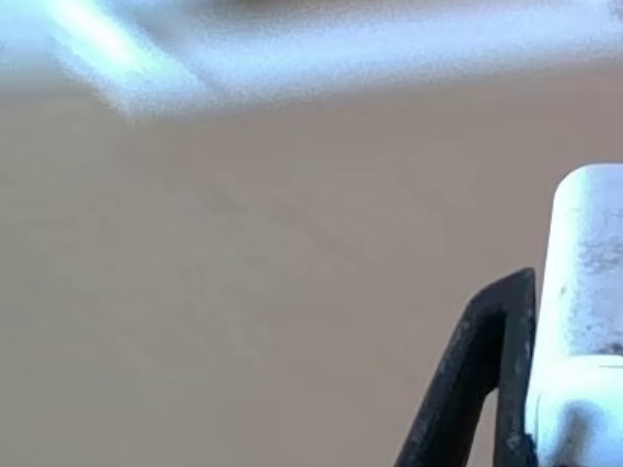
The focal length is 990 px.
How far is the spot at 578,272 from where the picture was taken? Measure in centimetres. around 9.9 centimetres
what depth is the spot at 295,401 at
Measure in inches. around 10.3 inches
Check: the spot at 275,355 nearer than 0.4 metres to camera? yes
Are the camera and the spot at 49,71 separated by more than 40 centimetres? no
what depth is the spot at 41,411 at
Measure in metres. around 0.256 metres
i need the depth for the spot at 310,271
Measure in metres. around 0.275 metres
